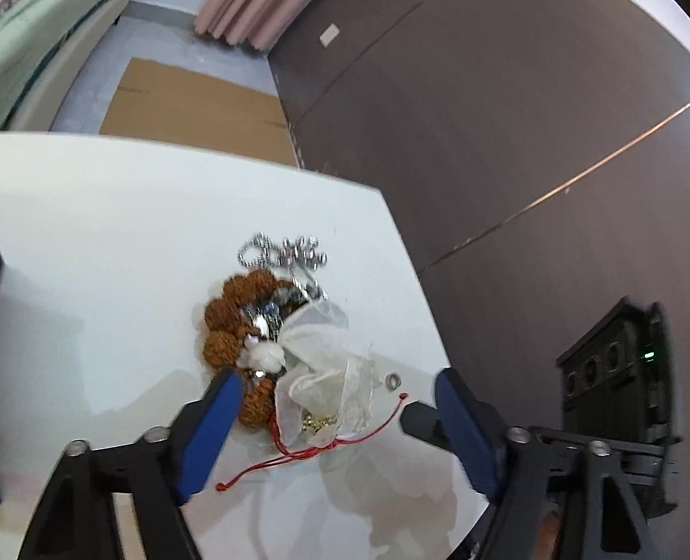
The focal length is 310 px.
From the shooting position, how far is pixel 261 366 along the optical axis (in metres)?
0.143

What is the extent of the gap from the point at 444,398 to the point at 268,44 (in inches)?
67.65

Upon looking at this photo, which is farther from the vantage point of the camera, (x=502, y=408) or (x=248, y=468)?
(x=502, y=408)

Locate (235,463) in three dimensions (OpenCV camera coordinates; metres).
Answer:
(-0.055, 0.093, 0.129)

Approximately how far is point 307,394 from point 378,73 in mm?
969

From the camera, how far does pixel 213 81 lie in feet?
3.127

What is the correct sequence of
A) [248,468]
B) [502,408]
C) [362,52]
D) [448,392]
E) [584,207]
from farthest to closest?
[362,52] → [502,408] → [584,207] → [248,468] → [448,392]

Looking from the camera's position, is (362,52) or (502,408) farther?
(362,52)

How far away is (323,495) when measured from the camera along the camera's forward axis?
150 mm

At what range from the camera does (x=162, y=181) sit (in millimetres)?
169

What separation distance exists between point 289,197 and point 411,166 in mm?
573

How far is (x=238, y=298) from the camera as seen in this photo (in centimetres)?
15.6

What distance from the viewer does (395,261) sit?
29.9 cm

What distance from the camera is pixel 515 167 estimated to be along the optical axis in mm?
545

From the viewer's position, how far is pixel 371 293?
25.8cm

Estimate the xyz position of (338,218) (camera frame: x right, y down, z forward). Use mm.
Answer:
(-5, -55, 273)

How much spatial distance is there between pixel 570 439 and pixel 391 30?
3.626ft

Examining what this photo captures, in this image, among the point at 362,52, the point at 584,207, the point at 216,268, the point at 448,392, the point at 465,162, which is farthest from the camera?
the point at 362,52

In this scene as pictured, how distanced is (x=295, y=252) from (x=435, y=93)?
703 mm

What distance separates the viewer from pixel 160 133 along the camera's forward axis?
0.700m

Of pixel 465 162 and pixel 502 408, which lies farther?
pixel 465 162

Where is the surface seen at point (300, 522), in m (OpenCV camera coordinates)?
(-0.024, 0.135, 0.132)

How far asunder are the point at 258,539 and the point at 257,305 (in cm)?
13.1
